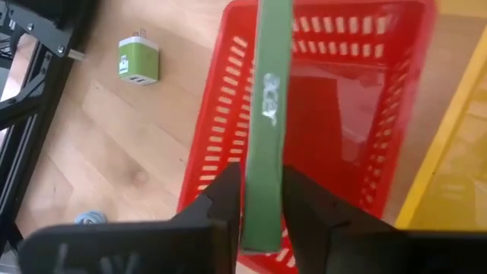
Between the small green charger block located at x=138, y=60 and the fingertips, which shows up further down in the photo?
The fingertips are further down in the photo.
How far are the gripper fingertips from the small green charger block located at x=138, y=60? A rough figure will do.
About 0.20 m from the small green charger block located at x=138, y=60.
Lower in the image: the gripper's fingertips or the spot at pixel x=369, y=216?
The spot at pixel x=369, y=216 is lower in the image.
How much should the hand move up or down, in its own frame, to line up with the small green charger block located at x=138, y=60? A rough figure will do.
The TCP, moving up or down in the end effector's frame to center on the small green charger block located at x=138, y=60, needs to go 0.04 m up.
